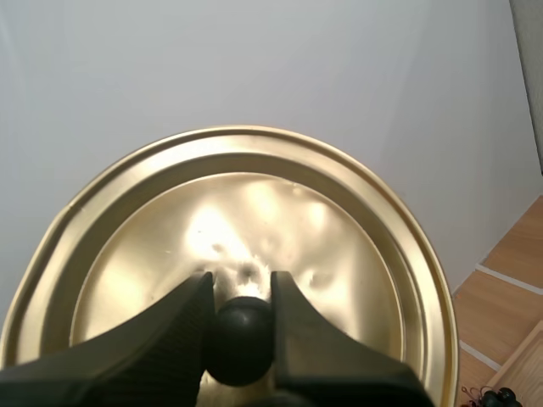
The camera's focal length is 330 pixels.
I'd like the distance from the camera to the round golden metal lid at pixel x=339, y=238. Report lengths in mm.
146mm.

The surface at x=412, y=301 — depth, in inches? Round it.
5in.

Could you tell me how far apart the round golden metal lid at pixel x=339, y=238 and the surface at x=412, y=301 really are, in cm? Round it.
4cm.

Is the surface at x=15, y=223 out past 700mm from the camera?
No.

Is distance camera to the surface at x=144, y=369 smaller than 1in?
No.

